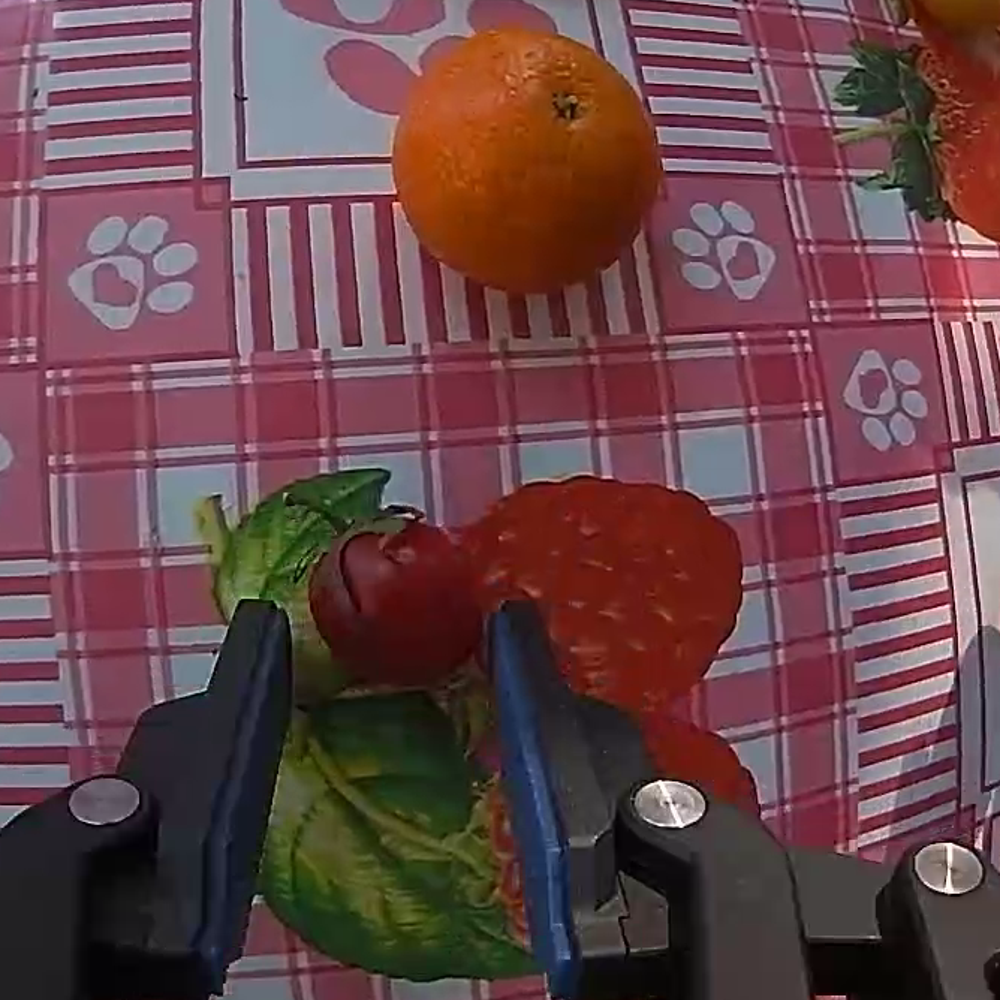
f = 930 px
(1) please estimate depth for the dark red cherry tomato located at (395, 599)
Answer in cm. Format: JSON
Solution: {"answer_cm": 11.6}
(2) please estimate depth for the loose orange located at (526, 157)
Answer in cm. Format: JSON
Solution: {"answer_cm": 11.6}
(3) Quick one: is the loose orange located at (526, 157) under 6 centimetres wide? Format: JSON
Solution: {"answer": true}
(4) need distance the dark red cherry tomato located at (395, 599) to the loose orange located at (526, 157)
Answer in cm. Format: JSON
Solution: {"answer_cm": 5.9}
